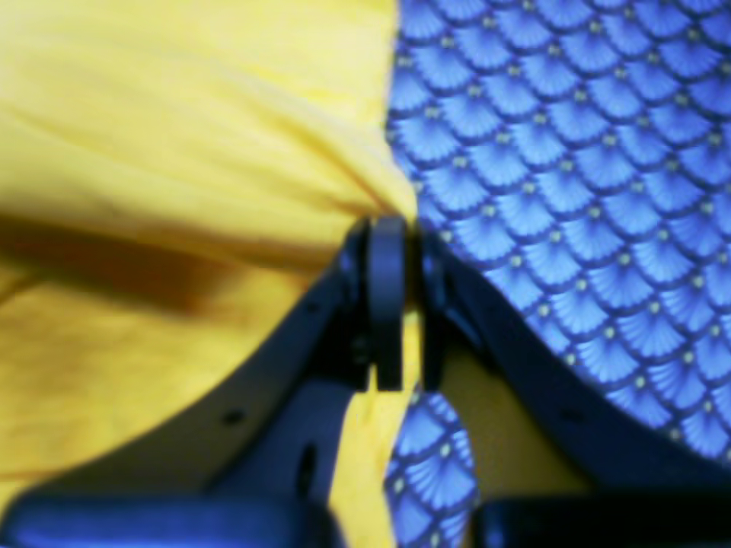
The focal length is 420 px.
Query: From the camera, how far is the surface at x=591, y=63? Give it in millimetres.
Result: About 216 millimetres
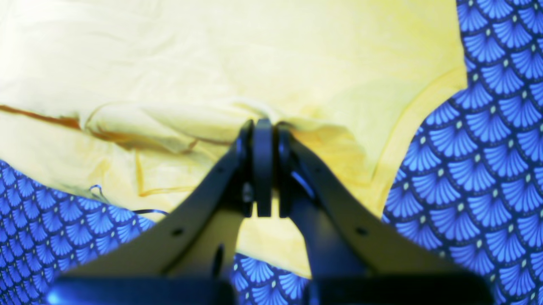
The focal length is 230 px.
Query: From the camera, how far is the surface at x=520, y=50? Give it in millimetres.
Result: About 176 millimetres
